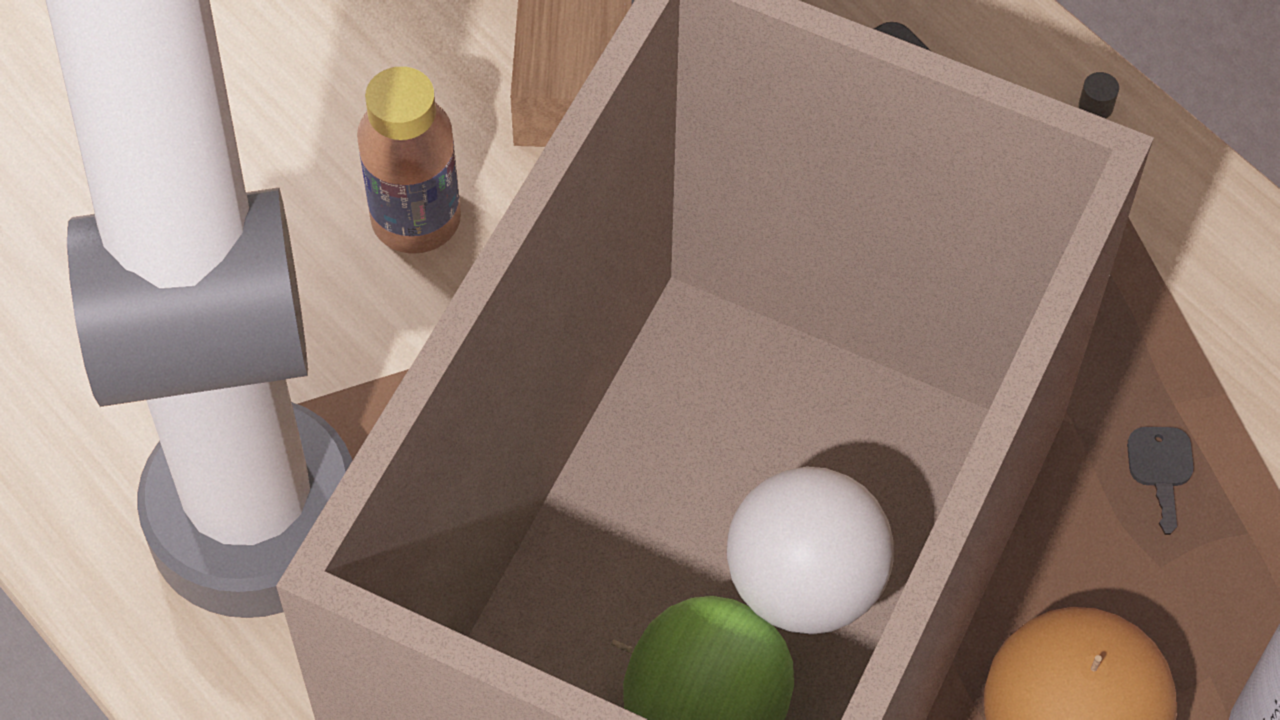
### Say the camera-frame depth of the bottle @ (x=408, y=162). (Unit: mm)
The camera is 1103 millimeters from the bottle @ (x=408, y=162).

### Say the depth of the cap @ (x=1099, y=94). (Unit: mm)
The camera is 1191 millimeters from the cap @ (x=1099, y=94).

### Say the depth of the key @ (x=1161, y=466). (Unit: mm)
The camera is 1105 millimeters from the key @ (x=1161, y=466).

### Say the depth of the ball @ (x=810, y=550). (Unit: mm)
The camera is 976 millimeters from the ball @ (x=810, y=550).

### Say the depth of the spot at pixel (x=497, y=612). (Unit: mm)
The camera is 1069 millimeters from the spot at pixel (x=497, y=612).

